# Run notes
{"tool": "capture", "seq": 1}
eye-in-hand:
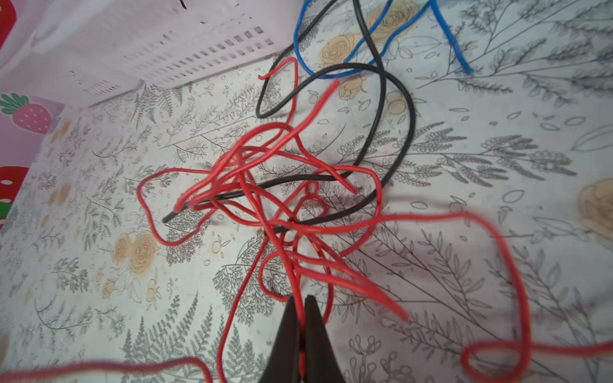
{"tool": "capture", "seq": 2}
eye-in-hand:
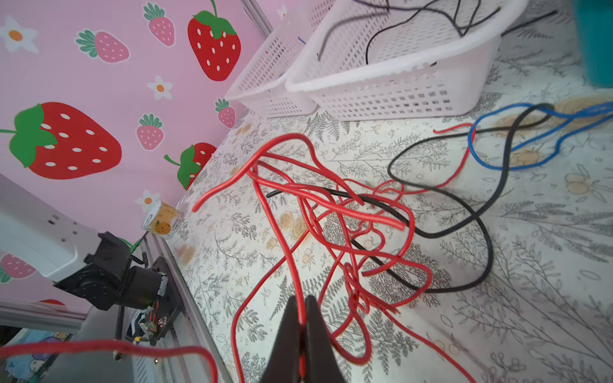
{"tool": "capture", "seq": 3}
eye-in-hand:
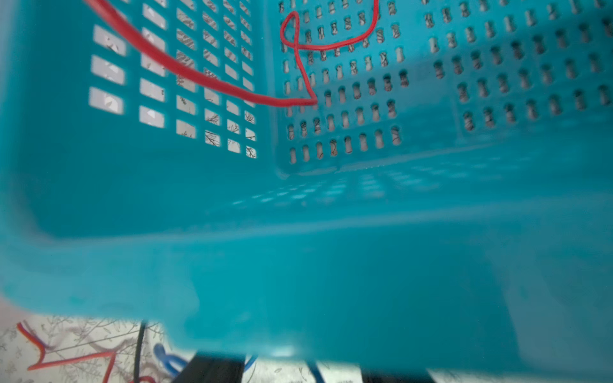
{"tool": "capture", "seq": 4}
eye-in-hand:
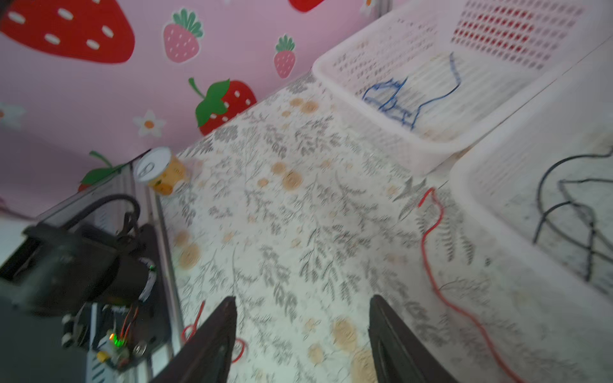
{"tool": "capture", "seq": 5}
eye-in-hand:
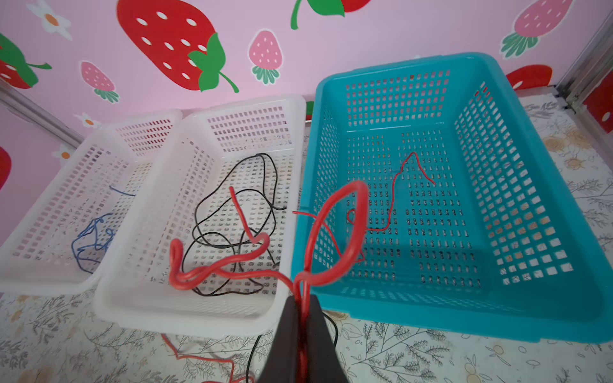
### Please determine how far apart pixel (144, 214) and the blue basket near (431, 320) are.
40 cm

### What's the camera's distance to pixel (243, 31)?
38 cm

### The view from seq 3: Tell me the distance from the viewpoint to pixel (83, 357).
18 cm

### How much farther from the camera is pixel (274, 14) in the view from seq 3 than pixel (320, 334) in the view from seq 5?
9 cm

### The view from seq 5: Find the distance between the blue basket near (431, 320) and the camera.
18 cm

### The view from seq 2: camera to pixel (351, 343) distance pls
19 cm

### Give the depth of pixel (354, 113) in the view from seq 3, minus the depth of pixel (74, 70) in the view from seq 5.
-34 cm

